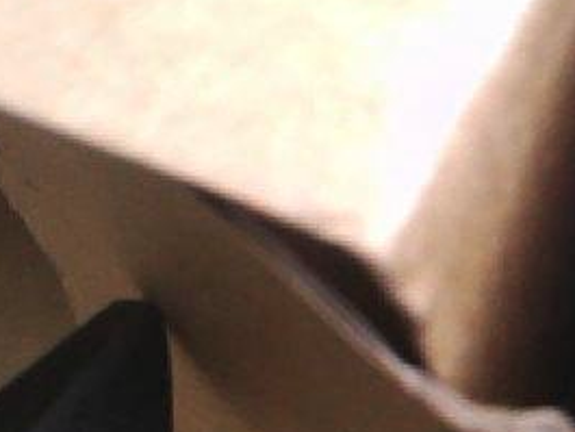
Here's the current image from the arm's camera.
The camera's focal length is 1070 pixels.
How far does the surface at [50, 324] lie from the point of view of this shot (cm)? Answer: Somewhere near 28.1 centimeters.
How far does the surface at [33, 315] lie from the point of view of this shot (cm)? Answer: Somewhere near 28.3 centimeters.
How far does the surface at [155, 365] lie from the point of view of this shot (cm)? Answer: Somewhere near 11.9 centimeters.
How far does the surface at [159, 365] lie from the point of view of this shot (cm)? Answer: Somewhere near 12.1 centimeters.
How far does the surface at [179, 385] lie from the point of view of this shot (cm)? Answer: Somewhere near 14.7 centimeters.
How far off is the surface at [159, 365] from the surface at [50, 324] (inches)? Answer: About 6.5 inches, straight-line.
